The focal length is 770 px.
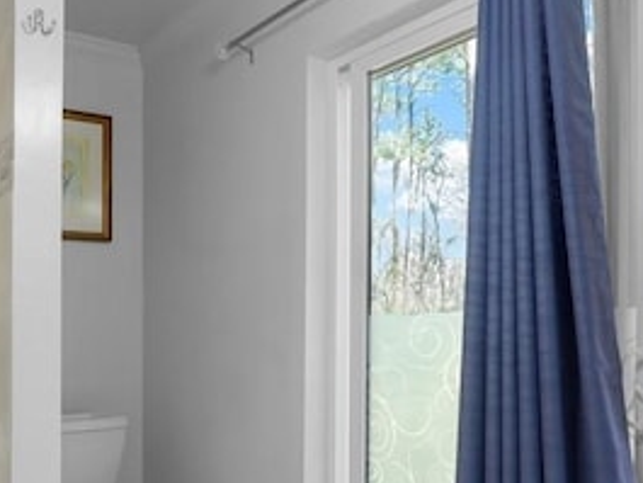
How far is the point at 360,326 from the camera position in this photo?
242 cm

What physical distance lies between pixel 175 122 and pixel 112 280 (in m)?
0.72

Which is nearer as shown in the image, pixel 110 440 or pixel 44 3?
pixel 44 3

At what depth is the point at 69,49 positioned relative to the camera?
3217 millimetres

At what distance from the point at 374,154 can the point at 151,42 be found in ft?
4.40

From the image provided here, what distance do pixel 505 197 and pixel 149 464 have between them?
2.10m

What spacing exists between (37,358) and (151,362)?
1.43 meters

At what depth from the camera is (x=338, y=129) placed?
252 cm

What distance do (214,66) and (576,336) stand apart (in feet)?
5.96

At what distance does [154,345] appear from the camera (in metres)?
3.20

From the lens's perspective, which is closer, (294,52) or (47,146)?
(47,146)

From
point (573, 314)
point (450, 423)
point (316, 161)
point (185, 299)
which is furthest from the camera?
point (185, 299)

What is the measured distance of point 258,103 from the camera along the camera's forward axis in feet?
8.92

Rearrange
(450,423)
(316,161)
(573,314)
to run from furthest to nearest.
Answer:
1. (316,161)
2. (450,423)
3. (573,314)

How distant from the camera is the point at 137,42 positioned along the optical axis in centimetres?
334

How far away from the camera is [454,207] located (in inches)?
87.0

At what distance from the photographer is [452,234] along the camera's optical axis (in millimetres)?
2199

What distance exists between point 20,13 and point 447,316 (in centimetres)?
135

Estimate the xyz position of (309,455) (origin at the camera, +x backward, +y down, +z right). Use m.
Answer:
(-2.38, 0.67, -0.04)

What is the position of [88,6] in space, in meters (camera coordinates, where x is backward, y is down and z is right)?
(-2.95, -0.89, -0.90)

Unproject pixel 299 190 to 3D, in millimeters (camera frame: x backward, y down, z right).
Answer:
(-2497, -155, -81)

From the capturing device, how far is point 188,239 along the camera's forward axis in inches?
119

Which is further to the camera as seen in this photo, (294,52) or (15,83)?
(294,52)
